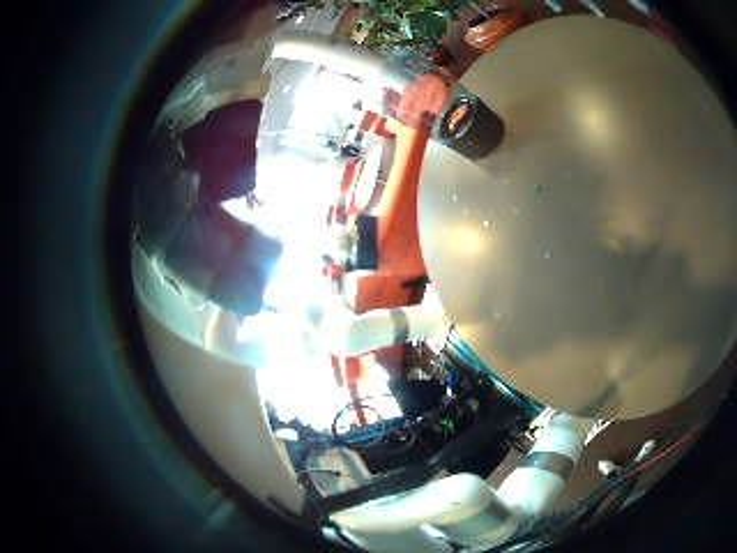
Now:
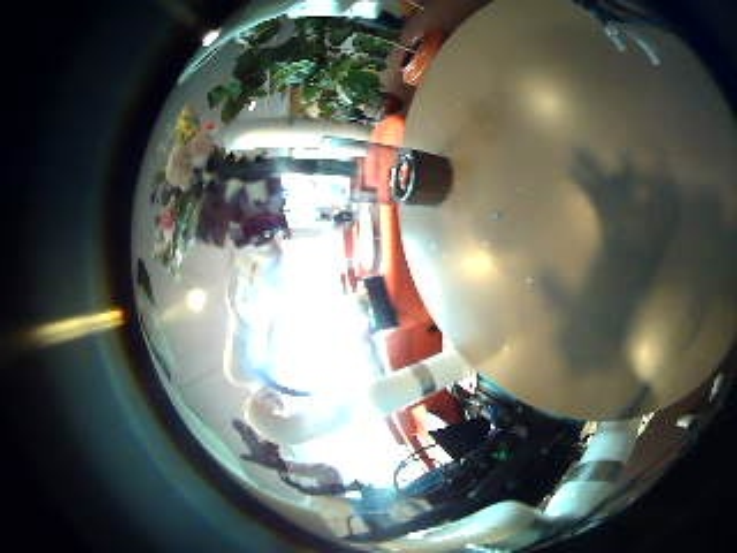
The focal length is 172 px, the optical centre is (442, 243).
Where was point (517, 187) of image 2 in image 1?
[564, 171]
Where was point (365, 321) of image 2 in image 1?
[343, 257]
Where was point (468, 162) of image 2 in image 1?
[520, 131]
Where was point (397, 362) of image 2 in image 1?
[363, 306]
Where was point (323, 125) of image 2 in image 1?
[368, 53]
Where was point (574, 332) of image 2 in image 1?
[569, 317]
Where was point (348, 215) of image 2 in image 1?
[356, 151]
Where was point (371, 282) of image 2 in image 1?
[364, 220]
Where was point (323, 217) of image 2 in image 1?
[330, 145]
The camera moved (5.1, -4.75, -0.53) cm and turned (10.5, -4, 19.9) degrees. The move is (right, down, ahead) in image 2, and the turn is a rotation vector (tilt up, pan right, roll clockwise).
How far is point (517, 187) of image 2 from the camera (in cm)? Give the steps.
Same point in image 1: (564, 171)
Lens distortion: too large to triangulate
Depth ≈ 23.2 cm
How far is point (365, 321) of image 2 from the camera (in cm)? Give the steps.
Same point in image 1: (343, 257)
Lens distortion: too large to triangulate
Depth ≈ 112.1 cm
